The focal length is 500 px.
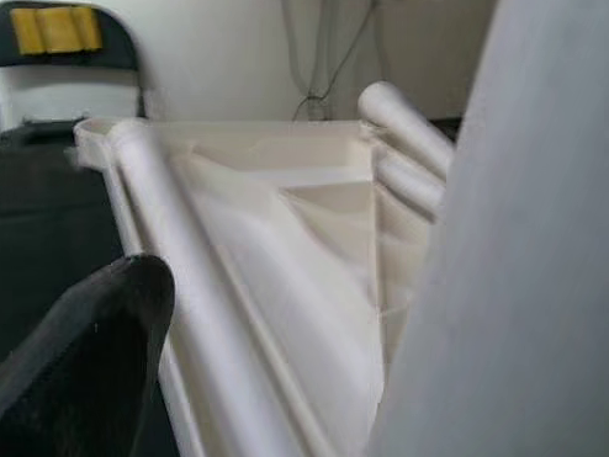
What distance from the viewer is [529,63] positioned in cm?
8.1

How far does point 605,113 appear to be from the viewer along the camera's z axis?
0.178 ft

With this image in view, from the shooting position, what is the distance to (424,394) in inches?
2.97

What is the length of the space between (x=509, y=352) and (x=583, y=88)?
4.1 cm

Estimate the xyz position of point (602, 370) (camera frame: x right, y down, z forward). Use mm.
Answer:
(34, 16, 58)

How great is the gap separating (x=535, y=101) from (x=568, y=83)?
0.63 inches

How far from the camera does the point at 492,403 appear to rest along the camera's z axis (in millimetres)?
67

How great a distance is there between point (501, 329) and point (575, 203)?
0.058 ft

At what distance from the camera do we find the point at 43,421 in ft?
0.200

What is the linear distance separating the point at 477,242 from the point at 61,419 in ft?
0.191

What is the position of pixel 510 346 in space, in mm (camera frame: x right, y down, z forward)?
(25, 15, 62)

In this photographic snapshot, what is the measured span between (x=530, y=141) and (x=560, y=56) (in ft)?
0.089

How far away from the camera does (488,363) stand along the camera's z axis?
65 millimetres

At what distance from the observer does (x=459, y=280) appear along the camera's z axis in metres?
0.068

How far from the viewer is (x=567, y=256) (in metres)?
0.057

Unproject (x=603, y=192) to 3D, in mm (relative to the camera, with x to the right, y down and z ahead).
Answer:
(32, -4, 54)

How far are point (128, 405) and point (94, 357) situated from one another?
1.3 centimetres

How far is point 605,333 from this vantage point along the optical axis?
0.056m
